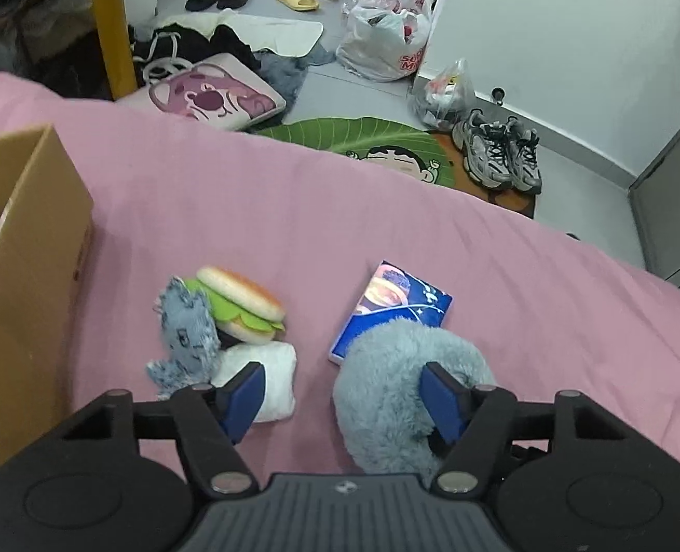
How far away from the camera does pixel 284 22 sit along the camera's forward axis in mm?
1218

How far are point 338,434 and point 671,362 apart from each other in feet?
0.97

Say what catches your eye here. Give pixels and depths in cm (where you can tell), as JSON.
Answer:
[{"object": "open cardboard box", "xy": [12, 295]}, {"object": "blue tissue pack", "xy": [392, 303], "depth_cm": 22.3}, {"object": "white soft pack", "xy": [271, 373]}, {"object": "burger plush", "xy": [240, 303], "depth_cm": 18.6}, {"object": "small grey plush", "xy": [186, 334], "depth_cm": 17.4}, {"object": "bed sheet", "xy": [504, 269], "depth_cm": 26.5}]

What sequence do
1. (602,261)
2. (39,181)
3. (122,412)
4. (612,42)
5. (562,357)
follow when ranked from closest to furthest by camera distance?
(122,412)
(39,181)
(562,357)
(602,261)
(612,42)

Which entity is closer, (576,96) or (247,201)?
(247,201)

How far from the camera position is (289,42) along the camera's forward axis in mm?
1150

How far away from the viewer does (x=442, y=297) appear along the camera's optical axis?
0.23 metres

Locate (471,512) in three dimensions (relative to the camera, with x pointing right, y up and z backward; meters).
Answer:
(0.021, -0.039, -0.052)

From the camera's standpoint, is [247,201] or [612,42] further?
[612,42]

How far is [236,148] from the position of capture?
28.4cm

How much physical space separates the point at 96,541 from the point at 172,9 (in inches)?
72.10

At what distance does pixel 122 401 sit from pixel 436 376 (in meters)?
0.10

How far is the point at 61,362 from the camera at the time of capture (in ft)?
0.57

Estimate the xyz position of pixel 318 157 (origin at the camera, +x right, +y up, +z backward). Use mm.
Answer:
(-17, 92, -291)

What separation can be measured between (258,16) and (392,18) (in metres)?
0.61

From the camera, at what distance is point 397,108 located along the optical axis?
3.474 ft

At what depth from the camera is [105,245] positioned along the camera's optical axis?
9.06 inches

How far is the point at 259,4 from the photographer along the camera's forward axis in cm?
132.6
